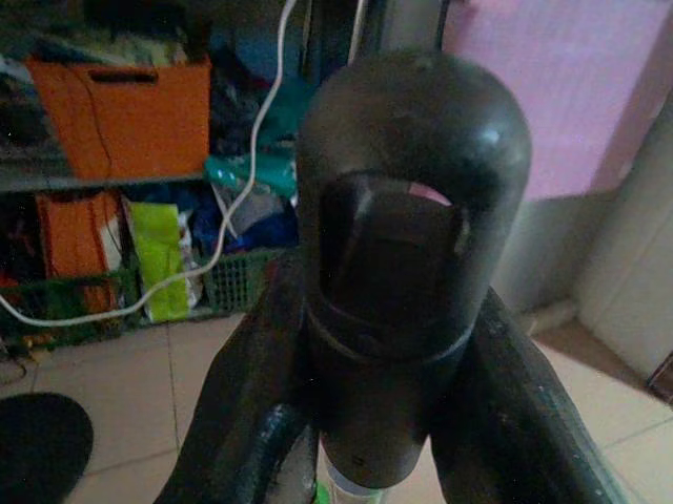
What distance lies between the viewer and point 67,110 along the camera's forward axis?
0.660m

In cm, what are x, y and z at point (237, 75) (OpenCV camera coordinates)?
(-18.9, -32.4, 80.9)

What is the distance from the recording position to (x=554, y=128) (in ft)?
2.552

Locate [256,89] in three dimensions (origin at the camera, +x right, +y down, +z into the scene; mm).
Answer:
(-153, -295, 807)

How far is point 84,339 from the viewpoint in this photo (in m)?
0.955

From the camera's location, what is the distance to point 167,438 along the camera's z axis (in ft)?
2.752

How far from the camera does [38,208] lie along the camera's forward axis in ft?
2.495

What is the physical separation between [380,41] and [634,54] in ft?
1.480

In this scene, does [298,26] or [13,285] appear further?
[298,26]

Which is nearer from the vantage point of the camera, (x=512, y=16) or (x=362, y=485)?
(x=362, y=485)

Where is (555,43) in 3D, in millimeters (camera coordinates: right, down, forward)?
(350, -322, 678)

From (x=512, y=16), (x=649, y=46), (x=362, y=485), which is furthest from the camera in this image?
(x=649, y=46)

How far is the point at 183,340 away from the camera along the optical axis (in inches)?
40.08

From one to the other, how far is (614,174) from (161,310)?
104.7cm

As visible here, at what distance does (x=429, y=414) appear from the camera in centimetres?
6.9

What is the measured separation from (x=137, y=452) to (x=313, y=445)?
0.919m

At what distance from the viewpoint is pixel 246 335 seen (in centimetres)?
6.4

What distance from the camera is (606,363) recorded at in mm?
1100

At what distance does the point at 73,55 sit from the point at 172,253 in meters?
0.404

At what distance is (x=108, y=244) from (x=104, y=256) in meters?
0.026

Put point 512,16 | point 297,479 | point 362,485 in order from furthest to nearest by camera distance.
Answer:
1. point 512,16
2. point 362,485
3. point 297,479

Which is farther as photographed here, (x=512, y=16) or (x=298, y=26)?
(x=298, y=26)
